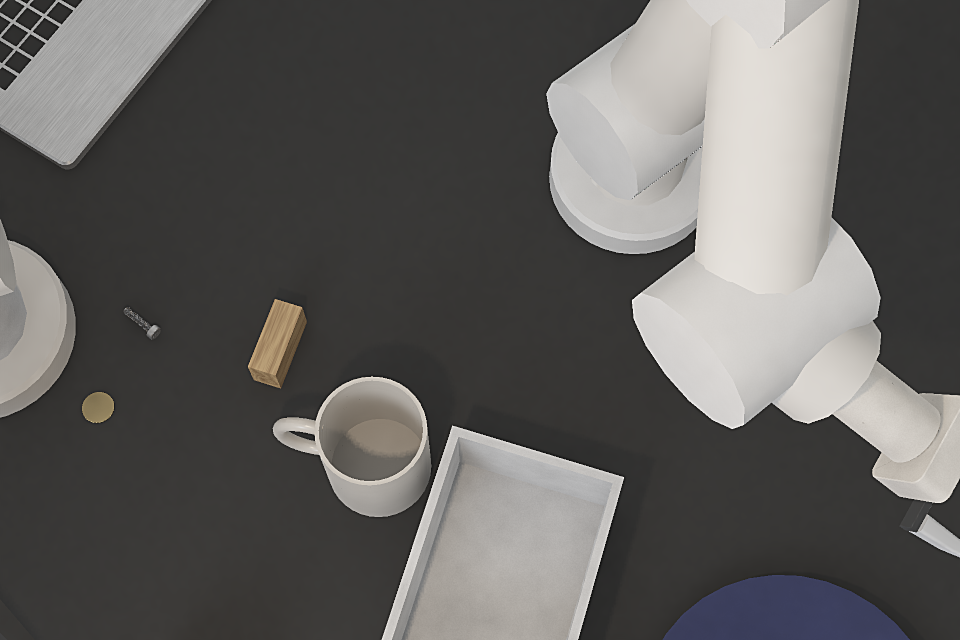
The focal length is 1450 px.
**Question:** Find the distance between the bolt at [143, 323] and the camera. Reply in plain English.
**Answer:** Around 45.4 in.

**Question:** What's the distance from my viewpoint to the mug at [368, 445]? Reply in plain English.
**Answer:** Roughly 44.2 in from the viewpoint.

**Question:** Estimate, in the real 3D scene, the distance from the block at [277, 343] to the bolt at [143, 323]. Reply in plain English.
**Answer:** ~4.6 in

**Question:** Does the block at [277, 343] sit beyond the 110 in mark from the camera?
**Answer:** No.

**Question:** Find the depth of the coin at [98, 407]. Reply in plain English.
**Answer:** Looks like 44.7 in.

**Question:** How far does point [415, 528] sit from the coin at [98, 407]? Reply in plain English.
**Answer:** Close to 10.5 in.

